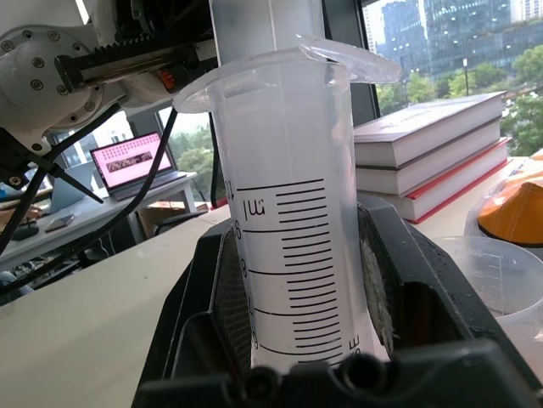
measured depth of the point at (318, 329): 3.4 in
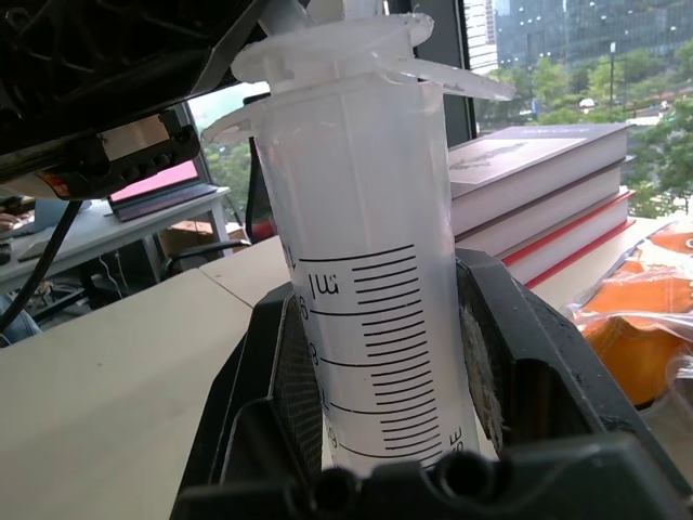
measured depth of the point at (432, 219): 3.1 in
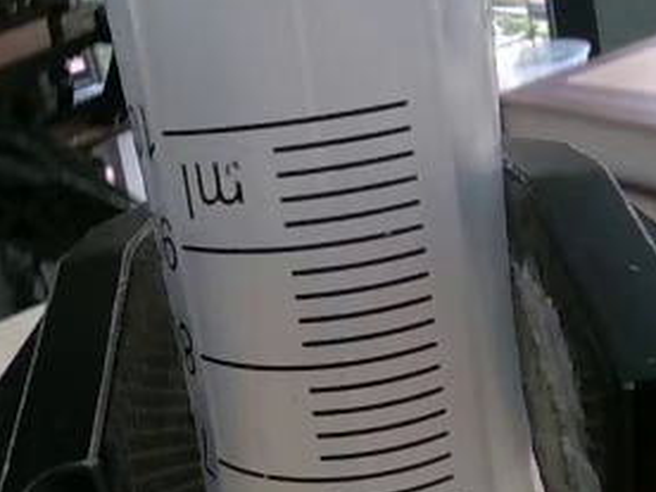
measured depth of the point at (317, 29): 3.1 in
